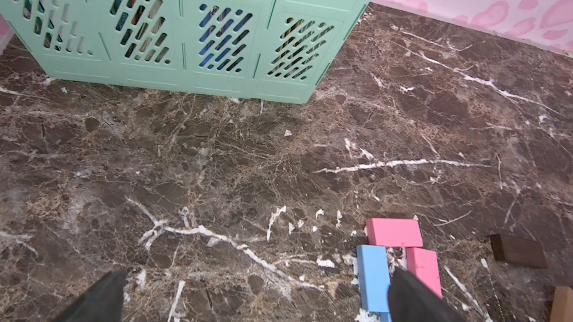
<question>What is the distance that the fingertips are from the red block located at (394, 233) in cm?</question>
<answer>That's about 28.0cm.</answer>
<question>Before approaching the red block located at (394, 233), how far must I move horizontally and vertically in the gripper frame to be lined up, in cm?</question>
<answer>You'd move 15.8cm right and 15.7cm down.</answer>
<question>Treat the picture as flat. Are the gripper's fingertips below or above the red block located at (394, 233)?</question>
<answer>The gripper's fingertips appear below the red block located at (394, 233) in the picture.</answer>
